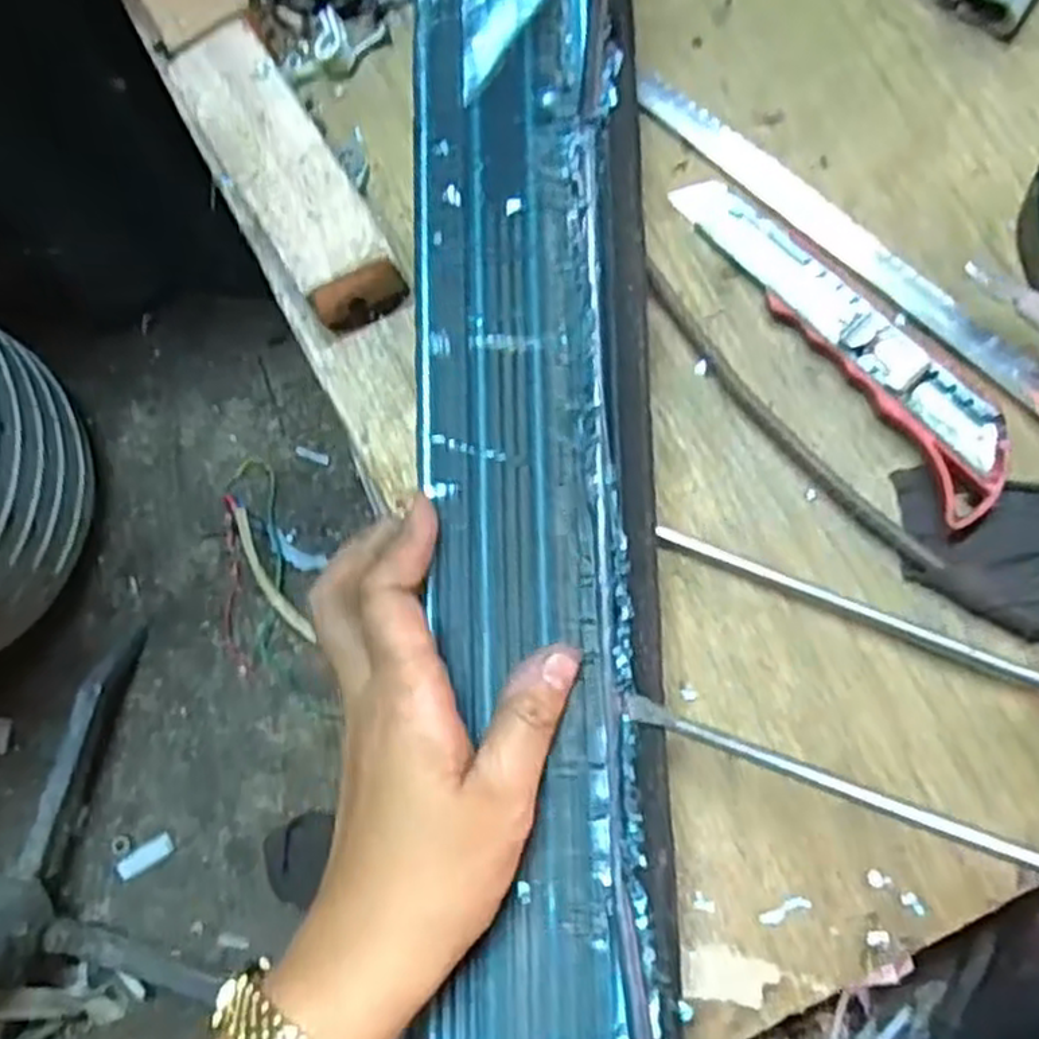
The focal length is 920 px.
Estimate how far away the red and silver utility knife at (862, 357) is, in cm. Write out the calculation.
Opposite edges: (717, 181), (996, 504)
Actual size parallel to the image plane ~ 15.7 cm
Size in the image = sqrt((996 - 717)**2 + (504 - 181)**2) = 427 px
Depth = focal length * actual size / size in the image = 920 * 15.7 / 427 = 33.8 cm
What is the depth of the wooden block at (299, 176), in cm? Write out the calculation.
Opposite edges: (196, 42), (376, 317)
Actual size parallel to the image plane ~ 13.3 cm
Size in the image = sqrt((376 - 196)**2 + (317 - 42)**2) = 329 px
Depth = focal length * actual size / size in the image = 920 * 13.3 / 329 = 37.2 cm
